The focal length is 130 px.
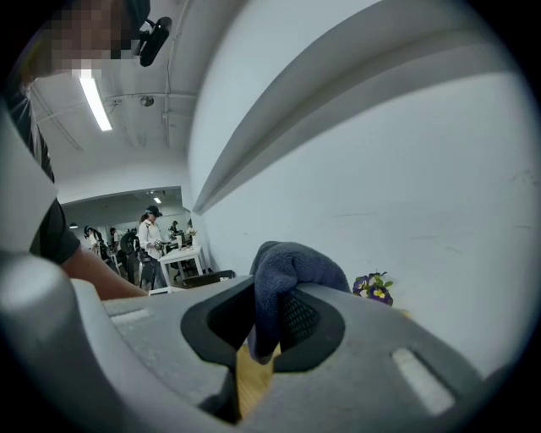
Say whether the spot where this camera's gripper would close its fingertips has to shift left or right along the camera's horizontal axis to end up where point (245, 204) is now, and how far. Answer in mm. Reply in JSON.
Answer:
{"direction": "left", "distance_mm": 153}

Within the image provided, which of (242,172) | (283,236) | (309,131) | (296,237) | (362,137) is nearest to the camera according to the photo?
(362,137)

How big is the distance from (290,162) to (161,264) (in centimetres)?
200.6

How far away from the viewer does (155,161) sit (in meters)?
2.381

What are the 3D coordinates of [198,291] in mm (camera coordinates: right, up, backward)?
(-44, -48, -66)

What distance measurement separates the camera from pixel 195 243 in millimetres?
2028

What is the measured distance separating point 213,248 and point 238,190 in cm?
159.8

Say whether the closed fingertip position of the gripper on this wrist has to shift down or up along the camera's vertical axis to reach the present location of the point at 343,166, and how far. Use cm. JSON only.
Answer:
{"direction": "up", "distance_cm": 19.4}

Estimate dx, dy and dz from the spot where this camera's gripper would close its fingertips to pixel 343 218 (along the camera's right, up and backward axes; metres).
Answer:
(0.239, 0.037, -0.256)

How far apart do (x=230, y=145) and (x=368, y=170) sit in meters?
0.616

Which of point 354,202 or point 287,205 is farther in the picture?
point 287,205

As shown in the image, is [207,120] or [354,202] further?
[207,120]

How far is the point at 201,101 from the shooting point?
1088 mm

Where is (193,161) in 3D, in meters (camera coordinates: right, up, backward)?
(-1.073, 0.736, -1.603)

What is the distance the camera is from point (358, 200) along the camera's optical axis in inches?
12.52

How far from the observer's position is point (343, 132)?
12.21 inches

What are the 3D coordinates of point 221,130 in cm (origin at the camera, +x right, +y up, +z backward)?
(-27.6, 47.7, -63.5)

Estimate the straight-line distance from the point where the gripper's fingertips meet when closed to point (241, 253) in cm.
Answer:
103.3

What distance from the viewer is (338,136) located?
1.070 feet

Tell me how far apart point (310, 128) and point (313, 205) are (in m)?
0.276

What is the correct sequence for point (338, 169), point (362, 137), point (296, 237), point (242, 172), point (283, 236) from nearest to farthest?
1. point (362, 137)
2. point (338, 169)
3. point (296, 237)
4. point (283, 236)
5. point (242, 172)

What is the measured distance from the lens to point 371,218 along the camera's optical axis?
295 millimetres

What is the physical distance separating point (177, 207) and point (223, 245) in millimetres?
4808

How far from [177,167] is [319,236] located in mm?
3534

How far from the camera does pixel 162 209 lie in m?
4.459

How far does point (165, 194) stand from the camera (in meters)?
4.320

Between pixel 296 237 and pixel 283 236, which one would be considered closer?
pixel 296 237
